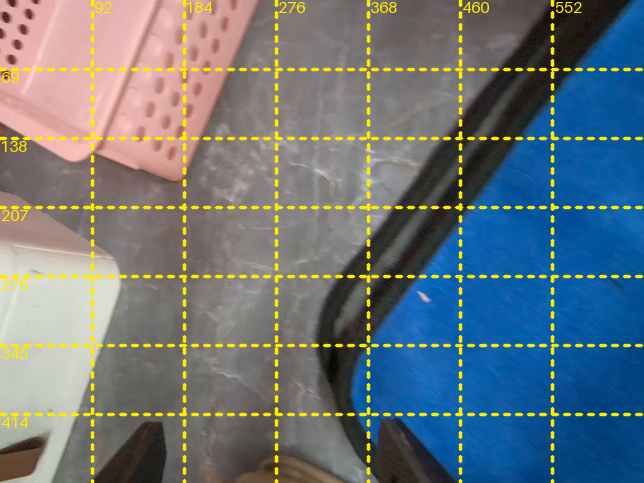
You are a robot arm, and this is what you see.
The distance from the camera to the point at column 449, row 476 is 7 cm.
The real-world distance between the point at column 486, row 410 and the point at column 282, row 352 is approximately 11 cm.
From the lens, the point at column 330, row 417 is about 19 cm away.
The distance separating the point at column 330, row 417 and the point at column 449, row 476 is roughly 13 cm.
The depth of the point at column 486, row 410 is 17 cm.
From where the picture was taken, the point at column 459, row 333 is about 18 cm away.
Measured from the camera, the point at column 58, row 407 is 21 cm away.
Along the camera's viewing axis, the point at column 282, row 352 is 20 cm out.
